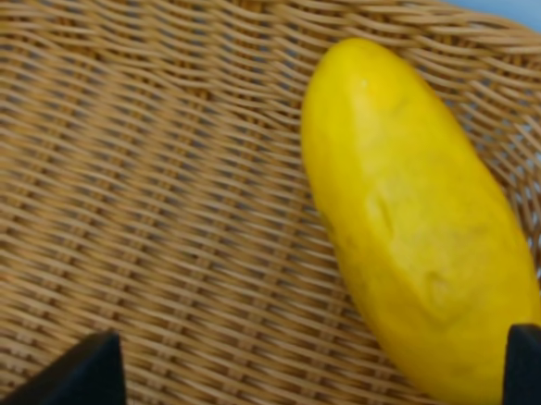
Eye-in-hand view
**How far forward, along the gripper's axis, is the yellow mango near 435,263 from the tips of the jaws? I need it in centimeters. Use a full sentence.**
Only counting the approach direction, the yellow mango near 435,263 is forward of the fingertip plane by 4.0cm.

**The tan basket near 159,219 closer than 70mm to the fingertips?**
nope

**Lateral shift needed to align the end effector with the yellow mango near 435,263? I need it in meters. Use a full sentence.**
In the left-right direction, the yellow mango near 435,263 is displaced from the claw by 0.037m to the right.

